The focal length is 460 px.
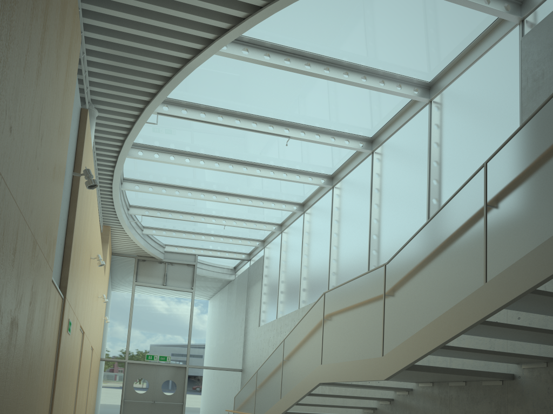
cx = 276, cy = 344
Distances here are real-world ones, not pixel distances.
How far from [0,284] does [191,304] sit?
45.4 feet

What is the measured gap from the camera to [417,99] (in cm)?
708

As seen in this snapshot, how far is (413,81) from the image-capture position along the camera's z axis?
6.95 metres

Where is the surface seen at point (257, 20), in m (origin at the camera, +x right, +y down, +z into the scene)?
(-0.21, -3.60, 5.09)

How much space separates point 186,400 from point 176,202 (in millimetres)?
6652

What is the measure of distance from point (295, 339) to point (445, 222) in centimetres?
355

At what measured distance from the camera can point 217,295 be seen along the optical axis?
16229 millimetres

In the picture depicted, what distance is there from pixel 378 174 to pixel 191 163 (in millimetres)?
3723

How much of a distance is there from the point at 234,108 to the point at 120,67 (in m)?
2.14

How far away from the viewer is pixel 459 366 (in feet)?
19.3

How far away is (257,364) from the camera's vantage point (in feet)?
47.4

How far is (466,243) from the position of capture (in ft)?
12.3

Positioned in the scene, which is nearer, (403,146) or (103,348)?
(403,146)

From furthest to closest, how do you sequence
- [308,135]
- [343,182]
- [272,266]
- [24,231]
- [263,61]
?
[272,266]
[343,182]
[308,135]
[263,61]
[24,231]

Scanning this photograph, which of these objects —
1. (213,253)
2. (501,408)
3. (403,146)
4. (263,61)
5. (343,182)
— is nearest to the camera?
(501,408)

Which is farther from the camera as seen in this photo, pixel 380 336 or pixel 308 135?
pixel 308 135

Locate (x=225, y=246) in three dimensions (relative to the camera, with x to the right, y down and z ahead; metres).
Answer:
(-1.77, -3.38, 15.88)

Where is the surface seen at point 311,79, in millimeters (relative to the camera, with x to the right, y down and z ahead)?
(526, -4001, 6926)

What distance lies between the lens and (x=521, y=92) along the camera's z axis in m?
5.35

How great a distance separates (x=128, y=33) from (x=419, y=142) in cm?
446

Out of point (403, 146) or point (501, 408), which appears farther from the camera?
point (403, 146)

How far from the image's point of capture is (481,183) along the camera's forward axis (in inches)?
144

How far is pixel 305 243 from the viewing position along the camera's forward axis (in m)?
11.6
